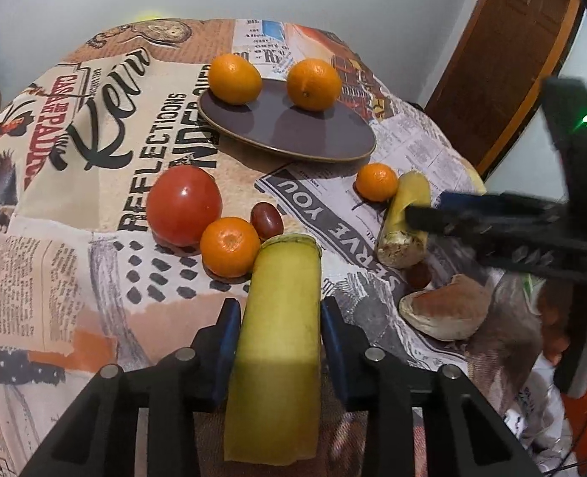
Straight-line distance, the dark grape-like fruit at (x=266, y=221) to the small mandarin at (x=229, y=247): 1.4 inches.
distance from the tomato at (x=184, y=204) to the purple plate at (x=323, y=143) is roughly 6.7 inches
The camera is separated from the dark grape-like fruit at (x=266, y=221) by 6.5 inches.
